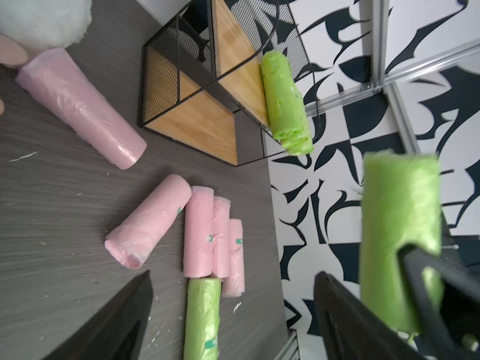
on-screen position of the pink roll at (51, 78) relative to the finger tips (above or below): Above
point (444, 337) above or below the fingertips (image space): Below
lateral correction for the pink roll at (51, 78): Left
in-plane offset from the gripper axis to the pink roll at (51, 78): Left 18 centimeters, up 8 centimeters
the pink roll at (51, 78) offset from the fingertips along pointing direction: 16 centimeters
